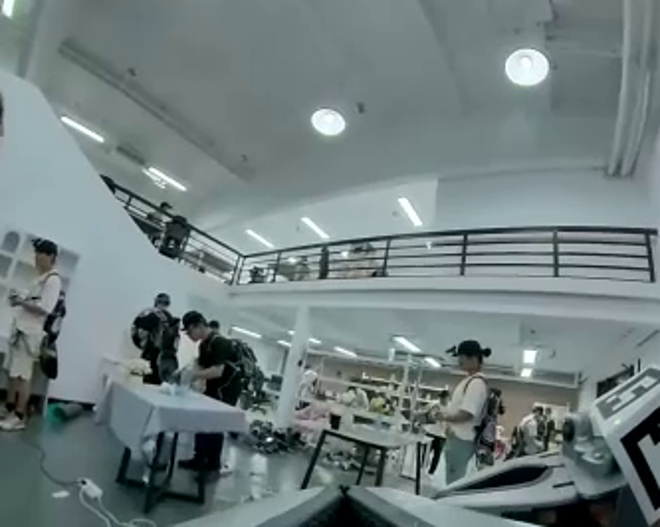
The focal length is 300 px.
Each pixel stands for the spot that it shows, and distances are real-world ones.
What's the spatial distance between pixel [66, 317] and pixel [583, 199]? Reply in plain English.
About 7.75 metres, straight-line.
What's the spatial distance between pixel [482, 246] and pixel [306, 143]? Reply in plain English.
About 4.45 metres, straight-line.
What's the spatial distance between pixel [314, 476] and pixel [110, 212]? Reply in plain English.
About 4.59 metres, straight-line.
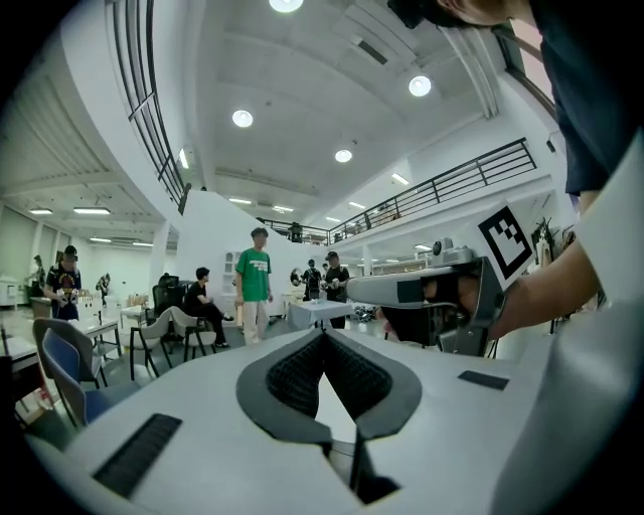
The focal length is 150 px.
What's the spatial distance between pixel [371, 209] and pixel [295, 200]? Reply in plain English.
About 5.01 metres, straight-line.
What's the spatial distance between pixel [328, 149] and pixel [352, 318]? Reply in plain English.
About 6.35 metres, straight-line.
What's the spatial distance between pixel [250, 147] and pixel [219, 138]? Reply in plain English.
About 1.25 metres, straight-line.
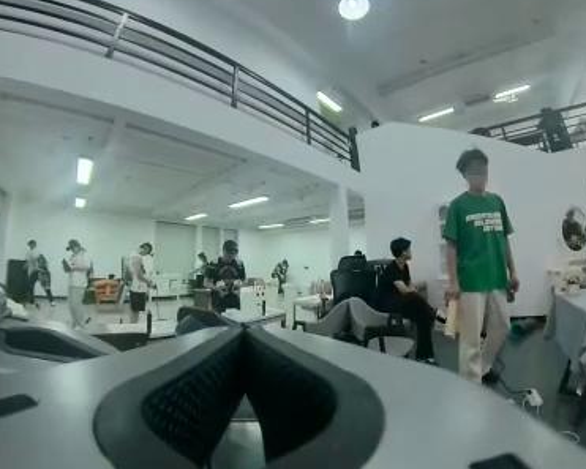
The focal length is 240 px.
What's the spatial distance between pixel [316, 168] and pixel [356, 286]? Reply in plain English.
About 1.97 metres, straight-line.
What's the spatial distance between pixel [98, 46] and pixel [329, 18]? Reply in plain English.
About 4.81 metres, straight-line.
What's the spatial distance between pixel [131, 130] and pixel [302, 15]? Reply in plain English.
About 4.45 metres, straight-line.
